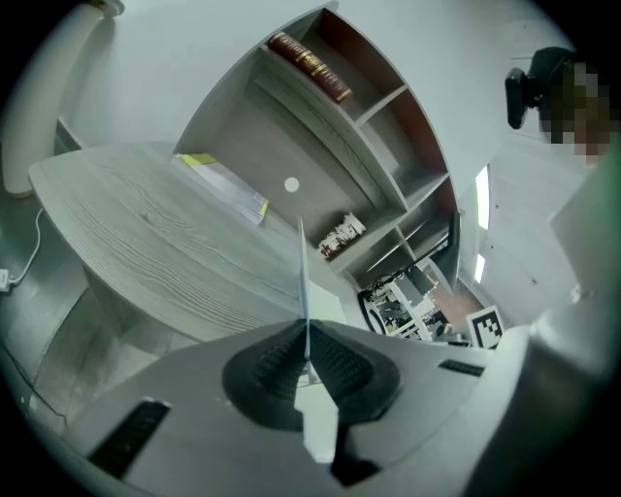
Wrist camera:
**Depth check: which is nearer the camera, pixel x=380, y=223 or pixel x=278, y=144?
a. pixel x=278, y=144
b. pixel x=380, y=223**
a

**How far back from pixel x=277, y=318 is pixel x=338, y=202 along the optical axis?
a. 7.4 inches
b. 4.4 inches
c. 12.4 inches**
c

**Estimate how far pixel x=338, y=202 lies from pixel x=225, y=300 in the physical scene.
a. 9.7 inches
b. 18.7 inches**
b

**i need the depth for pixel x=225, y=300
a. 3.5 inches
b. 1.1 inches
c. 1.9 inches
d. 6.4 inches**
d

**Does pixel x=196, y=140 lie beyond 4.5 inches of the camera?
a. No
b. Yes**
b

